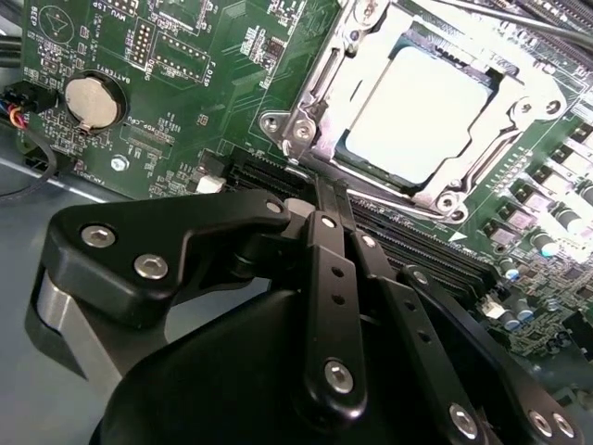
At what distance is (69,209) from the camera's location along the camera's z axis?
0.073m

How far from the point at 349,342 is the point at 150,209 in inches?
2.09

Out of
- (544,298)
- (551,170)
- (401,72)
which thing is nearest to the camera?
(401,72)

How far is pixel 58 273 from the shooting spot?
67 millimetres

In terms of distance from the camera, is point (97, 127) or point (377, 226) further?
point (377, 226)

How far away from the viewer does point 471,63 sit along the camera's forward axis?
5.09 inches

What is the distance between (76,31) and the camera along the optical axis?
0.435 feet

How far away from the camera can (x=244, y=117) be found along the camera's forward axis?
5.80 inches

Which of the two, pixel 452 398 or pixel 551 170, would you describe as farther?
pixel 551 170

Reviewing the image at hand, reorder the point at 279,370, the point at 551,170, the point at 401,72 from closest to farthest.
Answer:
1. the point at 279,370
2. the point at 401,72
3. the point at 551,170

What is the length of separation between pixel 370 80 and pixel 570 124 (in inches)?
3.31

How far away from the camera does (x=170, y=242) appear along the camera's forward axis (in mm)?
79

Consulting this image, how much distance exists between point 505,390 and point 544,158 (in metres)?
0.110

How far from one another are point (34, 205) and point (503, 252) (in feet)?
0.694

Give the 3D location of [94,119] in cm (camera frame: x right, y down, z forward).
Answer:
(-8.0, -4.0, 14.4)

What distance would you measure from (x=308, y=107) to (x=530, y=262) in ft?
0.449

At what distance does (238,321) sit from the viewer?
0.075 meters

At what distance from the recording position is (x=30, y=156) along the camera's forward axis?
150mm

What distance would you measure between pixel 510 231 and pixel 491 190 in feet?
0.071

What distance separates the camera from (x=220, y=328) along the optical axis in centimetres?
7.1

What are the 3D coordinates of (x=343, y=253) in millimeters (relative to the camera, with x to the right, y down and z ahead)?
(14, 10, 105)

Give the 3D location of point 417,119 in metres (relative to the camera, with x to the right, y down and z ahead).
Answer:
(0.046, -0.038, 0.137)

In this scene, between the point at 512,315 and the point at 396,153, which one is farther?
the point at 512,315
